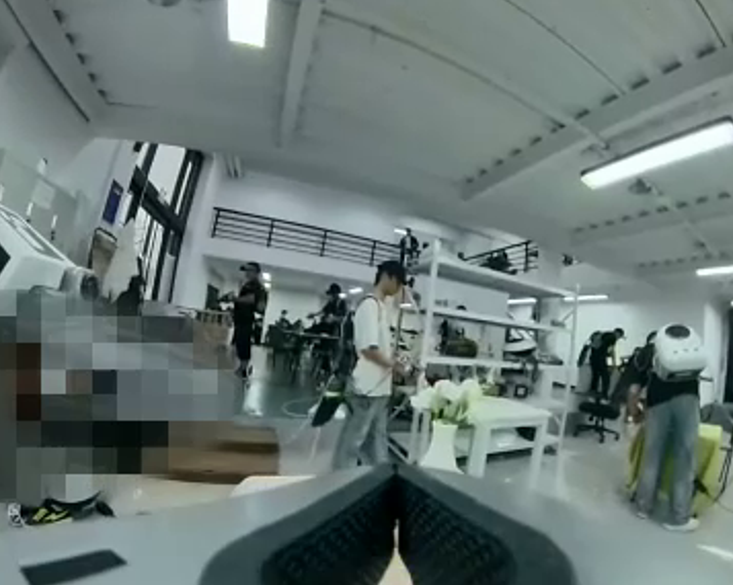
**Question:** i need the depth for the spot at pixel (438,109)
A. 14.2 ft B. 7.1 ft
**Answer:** B.

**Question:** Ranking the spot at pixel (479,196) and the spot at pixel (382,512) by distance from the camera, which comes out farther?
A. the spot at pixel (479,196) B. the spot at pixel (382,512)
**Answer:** A.

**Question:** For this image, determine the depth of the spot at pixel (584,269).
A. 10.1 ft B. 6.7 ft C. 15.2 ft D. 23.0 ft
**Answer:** C.

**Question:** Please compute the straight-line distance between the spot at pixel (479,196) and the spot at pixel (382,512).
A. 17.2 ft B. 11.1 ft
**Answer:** B.

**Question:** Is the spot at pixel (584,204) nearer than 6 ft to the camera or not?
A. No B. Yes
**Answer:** A.

